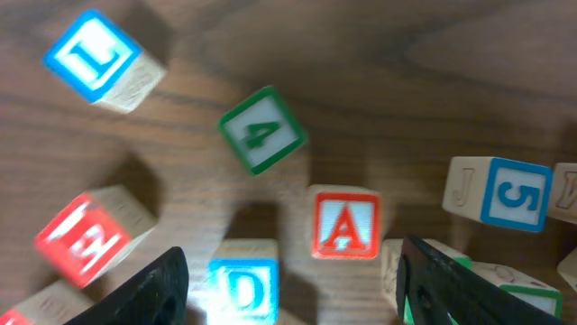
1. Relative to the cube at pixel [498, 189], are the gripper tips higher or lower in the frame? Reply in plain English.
In the frame, the gripper tips appear lower than the cube at pixel [498, 189].
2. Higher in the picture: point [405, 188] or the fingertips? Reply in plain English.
In the picture, point [405, 188] appears higher than the fingertips.
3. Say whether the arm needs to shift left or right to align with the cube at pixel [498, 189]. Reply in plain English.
Relative to the end effector, the cube at pixel [498, 189] falls on the right.
